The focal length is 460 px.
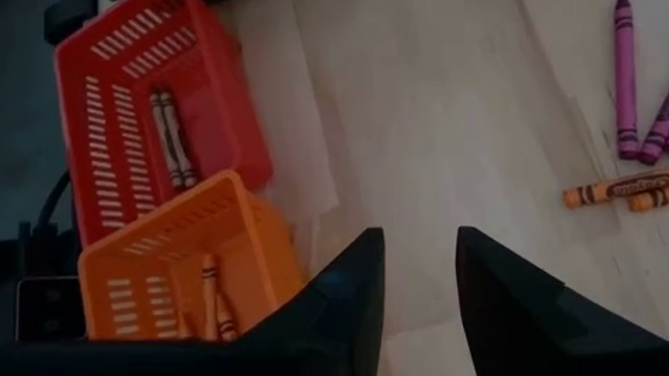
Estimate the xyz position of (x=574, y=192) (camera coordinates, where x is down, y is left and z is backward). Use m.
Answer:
(0.003, -0.119, -0.216)

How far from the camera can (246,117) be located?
286 millimetres

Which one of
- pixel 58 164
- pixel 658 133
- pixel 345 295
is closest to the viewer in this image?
pixel 345 295

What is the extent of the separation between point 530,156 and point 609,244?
58 millimetres

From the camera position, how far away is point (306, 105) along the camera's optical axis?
0.979 feet

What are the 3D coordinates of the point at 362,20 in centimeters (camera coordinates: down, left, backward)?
(-10.9, -1.8, -29.3)

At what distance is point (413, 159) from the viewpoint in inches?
10.28

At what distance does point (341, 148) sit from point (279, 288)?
97 mm

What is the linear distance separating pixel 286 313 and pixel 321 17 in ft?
0.897

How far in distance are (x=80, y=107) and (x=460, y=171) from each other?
0.252 m

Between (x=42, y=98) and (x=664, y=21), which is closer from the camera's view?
(x=664, y=21)

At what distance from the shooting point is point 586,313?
0.064 m

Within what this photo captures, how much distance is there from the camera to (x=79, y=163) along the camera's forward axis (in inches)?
11.64

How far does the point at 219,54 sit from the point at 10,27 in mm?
2025

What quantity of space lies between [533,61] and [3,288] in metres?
0.346

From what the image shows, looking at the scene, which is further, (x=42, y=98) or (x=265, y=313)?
(x=42, y=98)

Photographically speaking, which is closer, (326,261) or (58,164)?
(326,261)

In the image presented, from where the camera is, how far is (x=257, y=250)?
0.223 m

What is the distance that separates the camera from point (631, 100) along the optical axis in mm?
212

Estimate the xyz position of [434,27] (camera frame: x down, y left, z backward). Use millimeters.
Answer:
(-98, -61, -271)

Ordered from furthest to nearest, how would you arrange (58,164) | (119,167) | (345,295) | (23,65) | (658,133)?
(23,65) → (58,164) → (119,167) → (658,133) → (345,295)

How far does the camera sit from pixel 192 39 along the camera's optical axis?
1.098 feet

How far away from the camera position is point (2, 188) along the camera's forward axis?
1.656 metres
